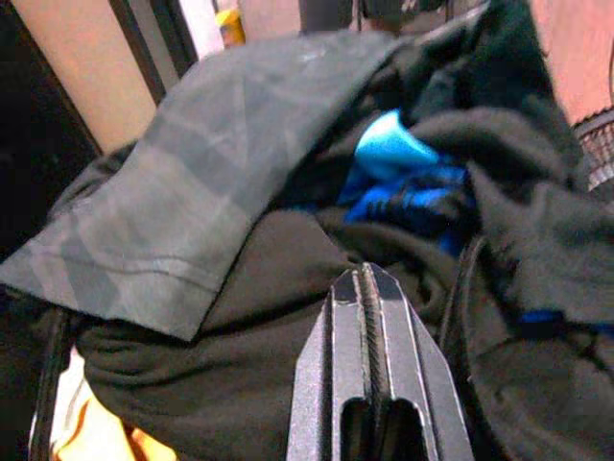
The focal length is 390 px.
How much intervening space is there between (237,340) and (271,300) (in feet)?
0.049

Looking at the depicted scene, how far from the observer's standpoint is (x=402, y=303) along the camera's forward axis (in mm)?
89

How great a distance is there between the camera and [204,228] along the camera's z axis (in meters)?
0.127

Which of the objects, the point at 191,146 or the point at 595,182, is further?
the point at 595,182

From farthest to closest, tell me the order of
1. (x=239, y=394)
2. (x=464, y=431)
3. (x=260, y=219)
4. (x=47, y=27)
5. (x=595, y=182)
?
(x=47, y=27) > (x=595, y=182) > (x=260, y=219) > (x=239, y=394) > (x=464, y=431)

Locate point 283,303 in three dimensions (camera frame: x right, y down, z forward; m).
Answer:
(-0.008, 0.022, 0.114)

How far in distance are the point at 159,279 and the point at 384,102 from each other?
0.117 m

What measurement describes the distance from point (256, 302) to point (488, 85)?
12.9 centimetres

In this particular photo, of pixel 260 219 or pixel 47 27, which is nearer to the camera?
pixel 260 219

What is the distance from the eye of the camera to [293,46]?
180mm

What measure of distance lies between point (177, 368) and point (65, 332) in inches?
2.04

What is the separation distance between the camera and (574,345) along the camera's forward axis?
10.0 centimetres

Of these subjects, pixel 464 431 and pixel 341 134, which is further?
pixel 341 134

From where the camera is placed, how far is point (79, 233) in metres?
0.157

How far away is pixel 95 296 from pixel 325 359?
0.094 metres

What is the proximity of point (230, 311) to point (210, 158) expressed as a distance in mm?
73

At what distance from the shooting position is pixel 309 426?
6.2cm

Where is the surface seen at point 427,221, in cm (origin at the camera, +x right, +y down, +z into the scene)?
(3.9, -0.3, 13.0)

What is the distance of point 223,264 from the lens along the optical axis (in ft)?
0.408

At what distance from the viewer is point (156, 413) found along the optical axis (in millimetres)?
114

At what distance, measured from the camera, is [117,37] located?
2.550 feet

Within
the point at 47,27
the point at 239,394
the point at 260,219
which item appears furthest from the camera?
the point at 47,27

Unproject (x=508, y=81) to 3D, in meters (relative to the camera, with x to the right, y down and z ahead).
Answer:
(0.080, -0.060, 0.159)
